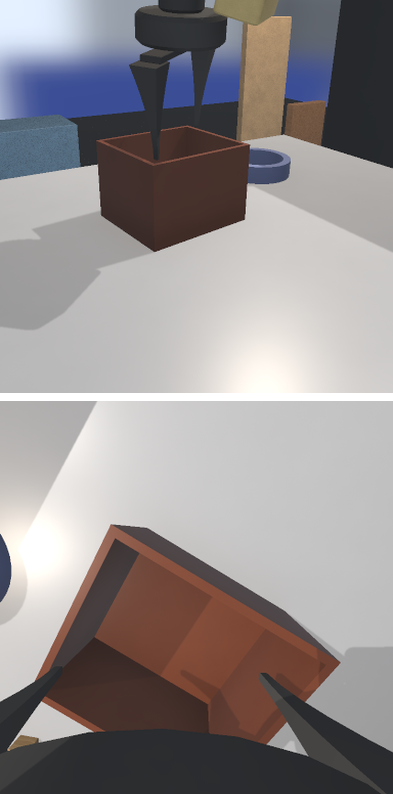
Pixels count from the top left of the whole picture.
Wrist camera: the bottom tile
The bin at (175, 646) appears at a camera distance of 22 centimeters.
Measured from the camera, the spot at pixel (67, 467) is 19 centimeters away.
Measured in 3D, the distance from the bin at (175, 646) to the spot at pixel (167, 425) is 16 centimeters.
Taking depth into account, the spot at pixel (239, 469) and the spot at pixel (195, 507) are 4 centimeters apart.
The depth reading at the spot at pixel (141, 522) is 20 centimeters.
